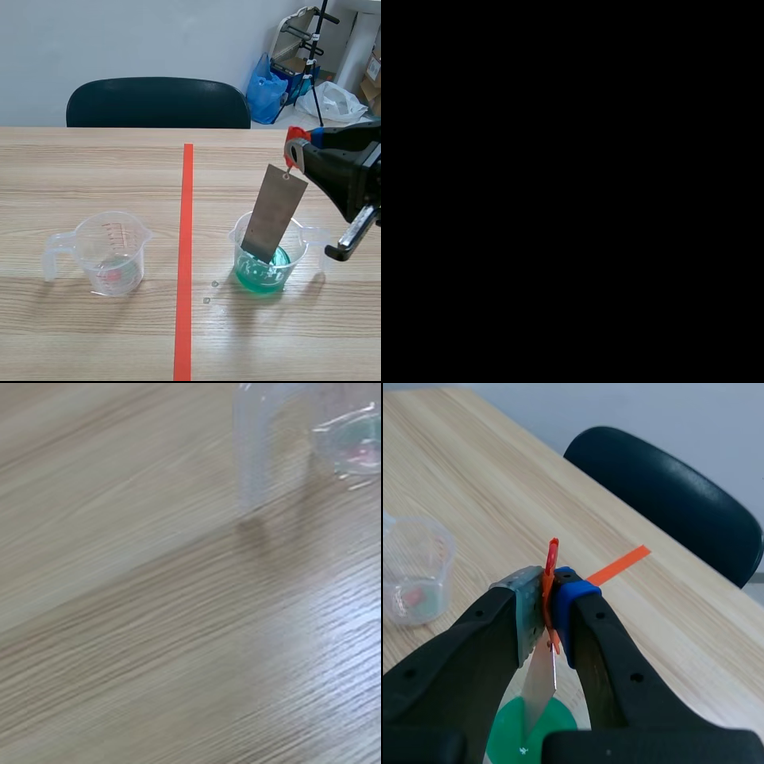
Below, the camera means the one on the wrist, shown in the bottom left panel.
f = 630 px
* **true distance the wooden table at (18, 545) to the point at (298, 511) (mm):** 194
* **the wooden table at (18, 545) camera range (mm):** 442
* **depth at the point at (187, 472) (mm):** 451
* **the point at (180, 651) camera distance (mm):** 350
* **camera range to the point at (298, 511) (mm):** 399
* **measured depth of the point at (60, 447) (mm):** 510
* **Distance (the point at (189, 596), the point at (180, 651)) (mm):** 39
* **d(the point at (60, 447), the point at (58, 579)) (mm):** 146
